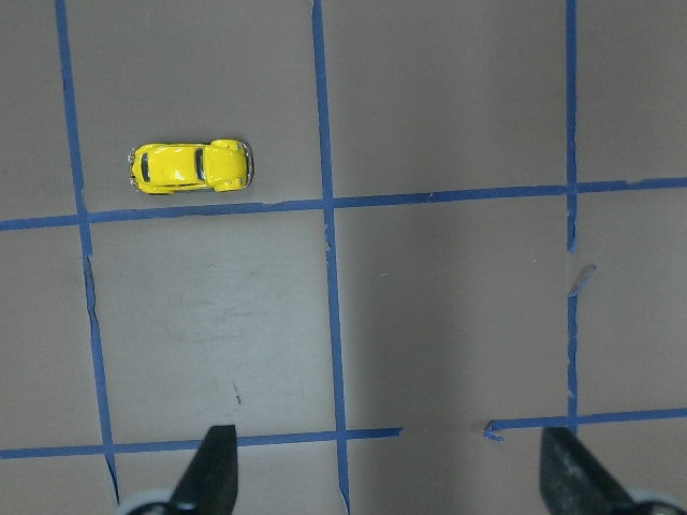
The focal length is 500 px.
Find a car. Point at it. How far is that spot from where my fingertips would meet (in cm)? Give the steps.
Where the fingertips would meet: at (385, 437), depth ≈ 16.0 cm
Car: at (163, 168), depth ≈ 44.7 cm
Forward = object depth - fingertip depth = 44.7 - 16.0 = 28.7 cm
Right of the fingertips ≈ -17.6 cm
Down from the fingertips ≈ -13.9 cm
Total distance = √(forward² + right² + down²) = √(28.7² + (-17.6)² + (-13.9)²) = 36.4 cm
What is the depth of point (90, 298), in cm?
49.6
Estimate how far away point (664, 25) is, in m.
0.474
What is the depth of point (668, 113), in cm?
48.4
